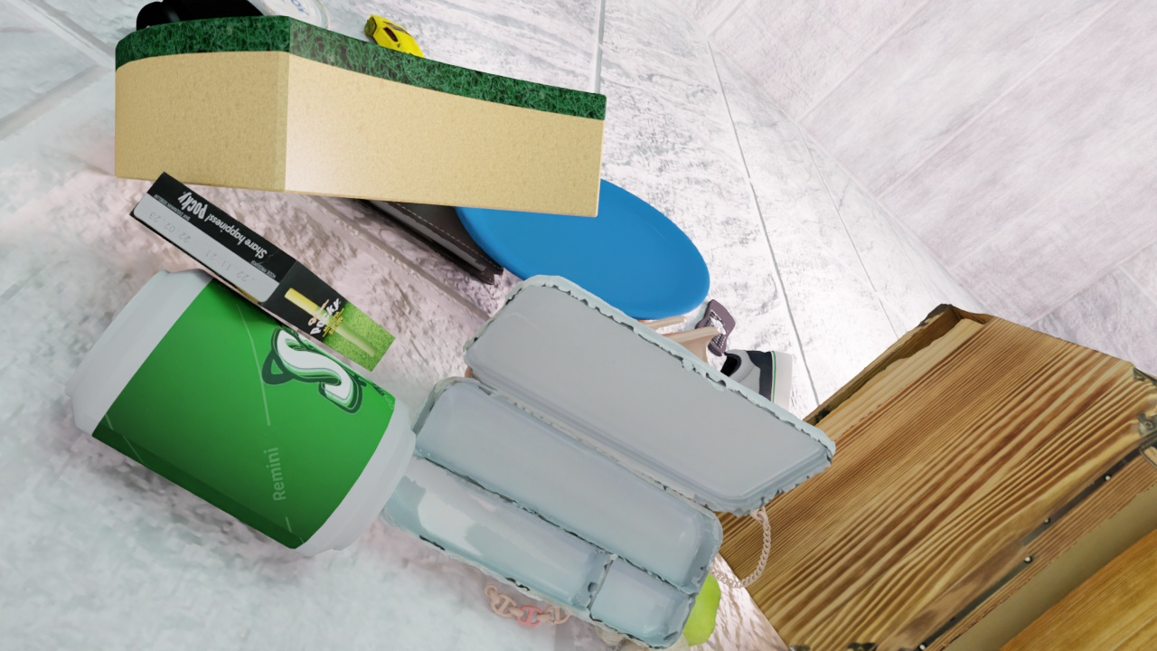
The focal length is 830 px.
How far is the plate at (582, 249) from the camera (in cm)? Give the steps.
Edges: (456, 209), (706, 296)
True size parallel to the image plane: about 21.9 cm
Apparent size = sqrt((706 - 456)^2 + (296 - 209)^2) = 265 px
Distance = focal length * true size / apparent size = 830 * 21.9 / 265 = 68.6 cm
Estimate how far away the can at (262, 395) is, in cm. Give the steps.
Edges: (105, 329), (382, 510)
True size parallel to the image plane: about 15.7 cm
Apparent size = sqrt((382 - 105)^2 + (510 - 329)^2) = 331 px
Distance = focal length * true size / apparent size = 830 * 15.7 / 331 = 39.4 cm
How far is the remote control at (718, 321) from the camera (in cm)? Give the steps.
Edges: (728, 311), (708, 349)
True size parallel to the image plane: about 5.3 cm
Apparent size = sqrt((728 - 708)^2 + (349 - 311)^2) = 43 px
Distance = focal length * true size / apparent size = 830 * 5.3 / 43 = 102.3 cm
